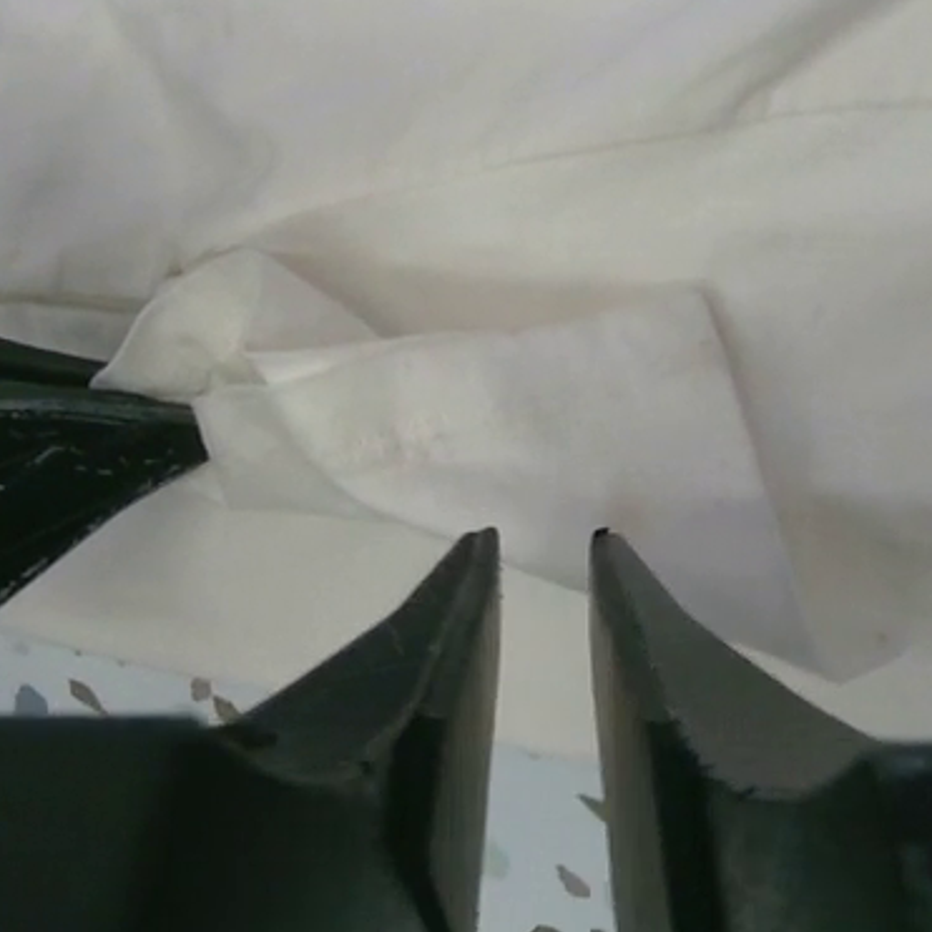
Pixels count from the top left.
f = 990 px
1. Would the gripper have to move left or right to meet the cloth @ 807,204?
right
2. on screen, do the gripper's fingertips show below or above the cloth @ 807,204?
below
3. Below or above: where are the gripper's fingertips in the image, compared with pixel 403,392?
below
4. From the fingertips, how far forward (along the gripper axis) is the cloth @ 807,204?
roughly 7.1 centimetres
